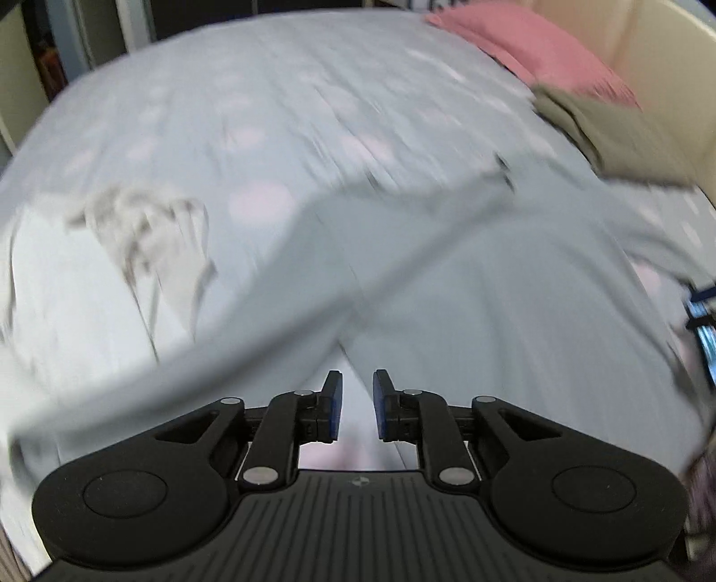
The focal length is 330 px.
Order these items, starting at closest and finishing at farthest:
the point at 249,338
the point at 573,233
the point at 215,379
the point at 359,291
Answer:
1. the point at 215,379
2. the point at 249,338
3. the point at 359,291
4. the point at 573,233

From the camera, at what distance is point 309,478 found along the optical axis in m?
0.061

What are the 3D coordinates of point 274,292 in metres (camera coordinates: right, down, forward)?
(-0.081, -0.008, 0.306)

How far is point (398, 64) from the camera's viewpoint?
0.639 metres

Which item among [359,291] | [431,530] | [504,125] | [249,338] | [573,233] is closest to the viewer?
[431,530]

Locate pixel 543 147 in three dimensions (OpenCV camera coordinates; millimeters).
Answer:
(333, -281, 500)

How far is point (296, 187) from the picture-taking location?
15.07 inches

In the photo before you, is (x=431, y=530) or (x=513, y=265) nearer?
(x=431, y=530)

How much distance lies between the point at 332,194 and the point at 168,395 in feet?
0.920

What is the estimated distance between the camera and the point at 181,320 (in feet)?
0.882

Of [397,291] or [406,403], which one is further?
[397,291]

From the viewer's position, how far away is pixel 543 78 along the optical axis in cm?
66.0

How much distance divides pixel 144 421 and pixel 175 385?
38 mm

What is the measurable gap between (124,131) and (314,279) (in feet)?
1.774

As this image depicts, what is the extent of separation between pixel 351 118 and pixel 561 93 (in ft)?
1.528

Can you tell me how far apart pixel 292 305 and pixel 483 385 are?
184mm

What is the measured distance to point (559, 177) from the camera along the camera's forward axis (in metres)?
0.454

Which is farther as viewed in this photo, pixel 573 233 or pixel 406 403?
pixel 573 233

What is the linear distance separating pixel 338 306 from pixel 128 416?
20.2 cm

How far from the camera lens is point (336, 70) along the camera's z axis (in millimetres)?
594

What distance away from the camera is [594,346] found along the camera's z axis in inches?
11.86

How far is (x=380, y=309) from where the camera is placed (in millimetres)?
307

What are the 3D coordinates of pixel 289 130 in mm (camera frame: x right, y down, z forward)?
(-107, -256, 450)
